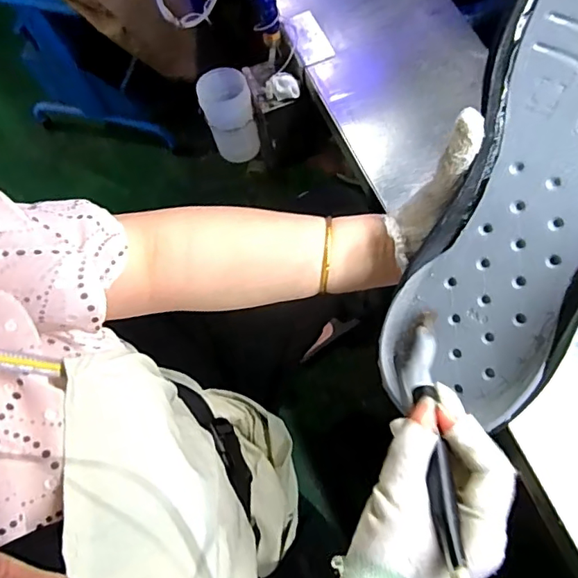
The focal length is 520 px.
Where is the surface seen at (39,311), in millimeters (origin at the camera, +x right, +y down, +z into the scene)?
(-124, 11, 271)

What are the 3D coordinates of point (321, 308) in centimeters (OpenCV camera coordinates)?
(4.5, 2.4, 67.5)

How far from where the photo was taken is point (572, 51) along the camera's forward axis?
29.2cm

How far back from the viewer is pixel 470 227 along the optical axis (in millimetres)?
328

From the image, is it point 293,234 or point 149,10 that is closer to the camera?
point 293,234

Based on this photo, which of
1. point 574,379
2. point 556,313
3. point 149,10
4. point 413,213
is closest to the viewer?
point 556,313

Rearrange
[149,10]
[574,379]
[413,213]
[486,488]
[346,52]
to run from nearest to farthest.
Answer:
[486,488], [413,213], [574,379], [346,52], [149,10]

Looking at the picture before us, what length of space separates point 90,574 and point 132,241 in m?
0.202

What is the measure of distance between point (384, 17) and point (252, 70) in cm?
20.0

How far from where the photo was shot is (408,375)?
0.333 metres

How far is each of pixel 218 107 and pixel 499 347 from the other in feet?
1.776

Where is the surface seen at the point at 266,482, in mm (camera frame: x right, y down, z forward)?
(-18, 170, 467)

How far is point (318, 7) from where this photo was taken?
71.7 centimetres

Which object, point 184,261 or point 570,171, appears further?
point 184,261

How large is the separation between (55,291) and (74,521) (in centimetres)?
10.8

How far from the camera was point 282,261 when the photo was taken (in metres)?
0.381

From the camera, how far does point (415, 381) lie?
32.7 centimetres

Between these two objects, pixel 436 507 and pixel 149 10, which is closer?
pixel 436 507

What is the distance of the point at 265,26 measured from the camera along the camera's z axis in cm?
65.9

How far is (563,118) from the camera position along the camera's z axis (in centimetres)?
30.0

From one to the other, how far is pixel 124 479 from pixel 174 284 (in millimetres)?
152

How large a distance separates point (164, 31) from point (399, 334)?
871 mm

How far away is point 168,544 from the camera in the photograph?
0.269 meters
